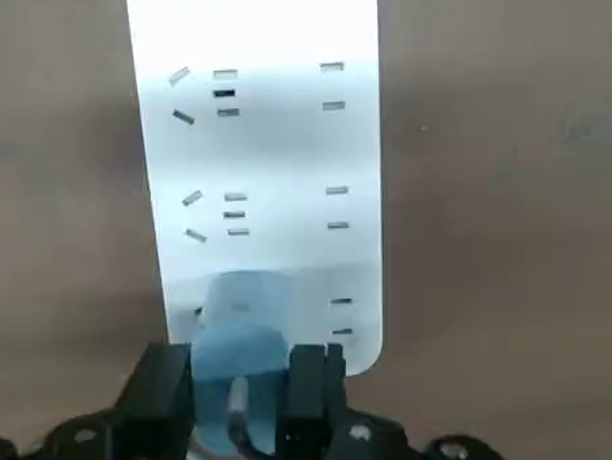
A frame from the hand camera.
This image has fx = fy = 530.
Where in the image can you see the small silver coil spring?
No small silver coil spring in view.
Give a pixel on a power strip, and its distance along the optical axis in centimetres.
x=255, y=118, 17cm
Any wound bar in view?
No.
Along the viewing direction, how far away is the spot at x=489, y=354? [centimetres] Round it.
23cm.
